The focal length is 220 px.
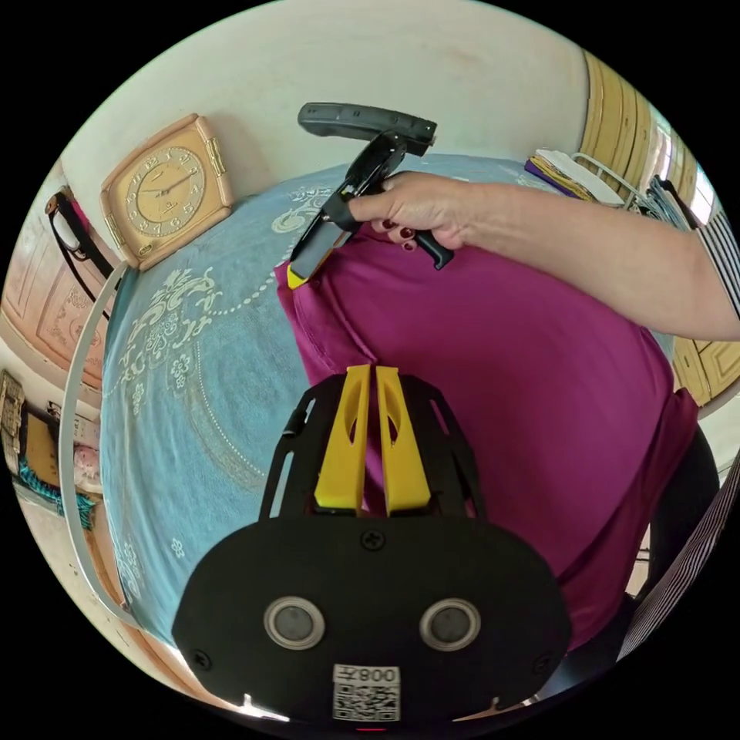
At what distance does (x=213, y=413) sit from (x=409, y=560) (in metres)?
0.284

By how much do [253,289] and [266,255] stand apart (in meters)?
0.098

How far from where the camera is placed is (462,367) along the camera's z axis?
0.233 m

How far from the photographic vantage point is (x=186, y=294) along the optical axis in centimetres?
33.9

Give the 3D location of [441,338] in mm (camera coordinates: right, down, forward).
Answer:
(82, -46, 249)

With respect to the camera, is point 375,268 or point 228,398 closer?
point 228,398

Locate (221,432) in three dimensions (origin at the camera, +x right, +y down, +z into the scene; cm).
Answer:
(-18.4, 6.9, 21.8)

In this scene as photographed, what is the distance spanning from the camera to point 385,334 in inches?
9.98

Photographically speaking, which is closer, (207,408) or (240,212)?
(207,408)

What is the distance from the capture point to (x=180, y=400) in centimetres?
23.9

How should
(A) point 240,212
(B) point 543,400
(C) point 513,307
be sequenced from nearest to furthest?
(B) point 543,400 → (C) point 513,307 → (A) point 240,212

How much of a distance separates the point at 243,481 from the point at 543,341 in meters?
0.417

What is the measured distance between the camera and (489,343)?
244mm

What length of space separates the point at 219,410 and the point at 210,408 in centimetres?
1.8

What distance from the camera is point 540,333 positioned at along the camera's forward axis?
24.9 cm

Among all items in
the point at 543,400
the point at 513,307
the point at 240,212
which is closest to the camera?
the point at 543,400

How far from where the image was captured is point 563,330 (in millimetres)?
251

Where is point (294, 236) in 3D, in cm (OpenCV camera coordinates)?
(-16.2, -28.8, 37.2)

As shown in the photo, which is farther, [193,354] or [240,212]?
[240,212]

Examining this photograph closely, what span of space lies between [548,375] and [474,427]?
0.439 ft

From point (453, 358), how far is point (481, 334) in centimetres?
5.7

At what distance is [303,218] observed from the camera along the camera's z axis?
1.313 ft

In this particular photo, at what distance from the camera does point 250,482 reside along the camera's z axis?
195mm
